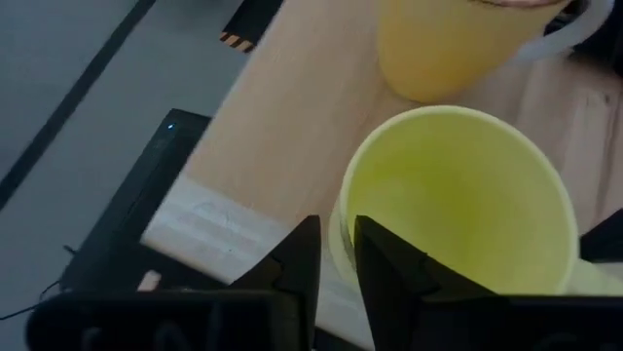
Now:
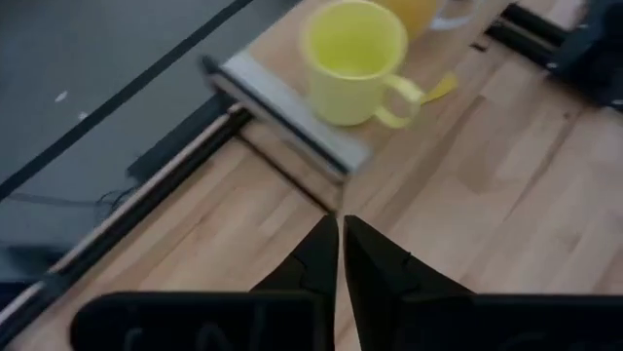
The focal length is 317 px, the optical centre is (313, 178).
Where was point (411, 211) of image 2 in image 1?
hidden
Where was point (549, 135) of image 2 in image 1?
[597, 130]
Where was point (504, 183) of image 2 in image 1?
hidden
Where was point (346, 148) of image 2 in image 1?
hidden
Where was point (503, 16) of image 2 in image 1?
out of view
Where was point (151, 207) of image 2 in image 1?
out of view
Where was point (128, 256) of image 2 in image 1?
out of view
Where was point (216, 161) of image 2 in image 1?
hidden
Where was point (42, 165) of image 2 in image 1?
out of view
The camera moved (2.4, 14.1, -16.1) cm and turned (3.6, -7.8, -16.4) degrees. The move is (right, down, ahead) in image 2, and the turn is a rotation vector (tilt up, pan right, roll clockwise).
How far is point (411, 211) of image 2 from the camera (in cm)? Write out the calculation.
Same point in image 1: hidden, so can't triangulate
Estimated depth ≈ 45.5 cm
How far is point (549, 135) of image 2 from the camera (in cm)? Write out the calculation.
Same point in image 1: (597, 130)
Lens distortion: small
With the camera's turn undone = (597, 130) rotated by (-3.6, 7.8, 16.4) degrees = (686, 245)
Shift in x = 686 - 549 = 137 px
Pixels from centre = 686 - 313 = 373 px
Depth = (focal length · move right - pixels from centre · move ahead) / shift = (317 · 2.4 - 373 · (-16.1)) / 137 = (760.8 - (-6005.3)) / 137 = 6766.1 / 137 = 49.4 cm
